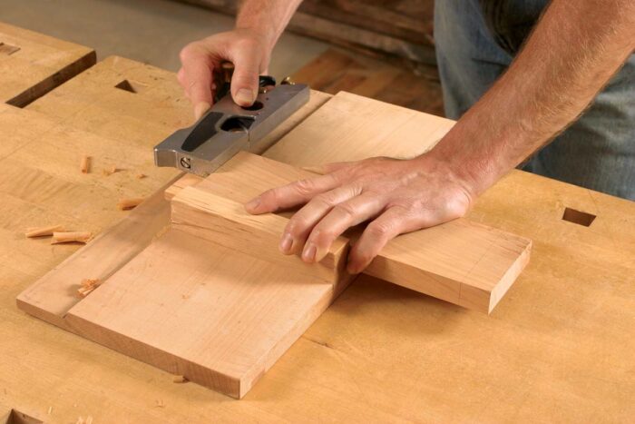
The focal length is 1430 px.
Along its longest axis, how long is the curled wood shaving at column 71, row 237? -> ~0.1 feet.
